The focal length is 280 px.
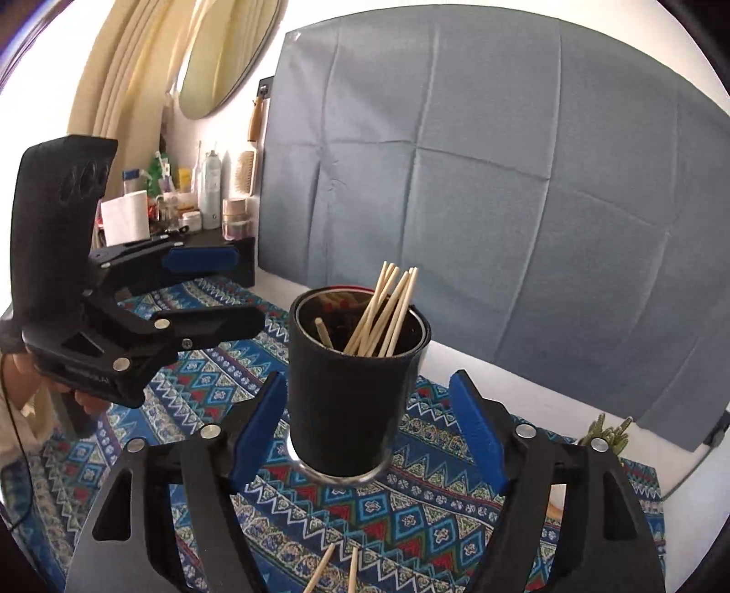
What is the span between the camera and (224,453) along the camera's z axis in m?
0.065

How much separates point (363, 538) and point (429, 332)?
0.628 feet

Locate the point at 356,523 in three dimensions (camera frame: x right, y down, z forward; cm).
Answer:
(-0.7, 19.7, 19.5)

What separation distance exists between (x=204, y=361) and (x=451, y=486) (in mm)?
354

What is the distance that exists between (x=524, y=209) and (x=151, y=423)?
21.57 inches

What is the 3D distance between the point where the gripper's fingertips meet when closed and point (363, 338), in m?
0.101

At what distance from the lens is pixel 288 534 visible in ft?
0.570

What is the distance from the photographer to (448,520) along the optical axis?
0.200m

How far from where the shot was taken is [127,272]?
5.09 inches

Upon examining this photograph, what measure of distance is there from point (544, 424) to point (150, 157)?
55.33 inches

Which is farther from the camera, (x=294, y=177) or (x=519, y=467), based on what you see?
(x=294, y=177)

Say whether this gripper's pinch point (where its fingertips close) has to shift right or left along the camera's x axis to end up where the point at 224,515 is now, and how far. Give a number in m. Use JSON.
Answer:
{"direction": "left", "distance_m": 0.032}

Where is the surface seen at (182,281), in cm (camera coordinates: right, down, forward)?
(-39.9, -4.8, 52.6)

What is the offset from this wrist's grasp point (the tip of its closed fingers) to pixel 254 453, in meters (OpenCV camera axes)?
(-0.036, 0.011, -0.054)

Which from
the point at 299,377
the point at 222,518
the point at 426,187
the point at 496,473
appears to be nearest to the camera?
the point at 222,518

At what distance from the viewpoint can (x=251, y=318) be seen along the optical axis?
12.7 centimetres

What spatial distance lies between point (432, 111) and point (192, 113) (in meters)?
0.823

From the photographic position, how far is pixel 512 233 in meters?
0.350

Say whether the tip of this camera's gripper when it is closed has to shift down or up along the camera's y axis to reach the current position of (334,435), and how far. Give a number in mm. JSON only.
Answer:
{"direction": "down", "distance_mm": 67}

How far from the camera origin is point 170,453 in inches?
2.41

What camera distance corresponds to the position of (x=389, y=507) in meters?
0.214

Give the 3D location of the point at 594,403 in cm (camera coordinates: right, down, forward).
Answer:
(39.3, 17.1, 33.6)

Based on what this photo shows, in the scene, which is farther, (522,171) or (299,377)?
(522,171)

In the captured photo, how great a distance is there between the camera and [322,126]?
457mm

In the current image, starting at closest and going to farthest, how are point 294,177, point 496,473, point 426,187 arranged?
point 496,473
point 426,187
point 294,177

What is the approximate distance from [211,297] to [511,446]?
1.836ft

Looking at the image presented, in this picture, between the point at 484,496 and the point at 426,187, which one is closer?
the point at 484,496
